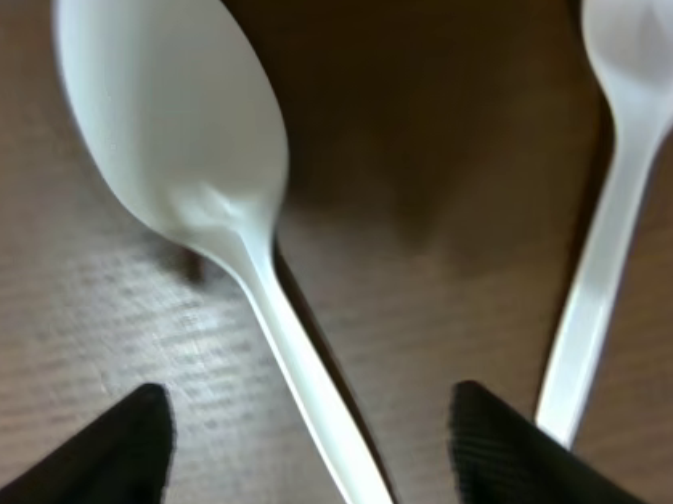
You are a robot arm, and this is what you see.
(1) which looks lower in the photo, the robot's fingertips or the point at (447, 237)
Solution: the robot's fingertips
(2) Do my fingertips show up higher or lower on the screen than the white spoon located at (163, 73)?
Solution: lower
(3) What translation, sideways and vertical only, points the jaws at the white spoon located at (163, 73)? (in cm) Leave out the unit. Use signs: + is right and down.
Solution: (-2.7, -5.8)
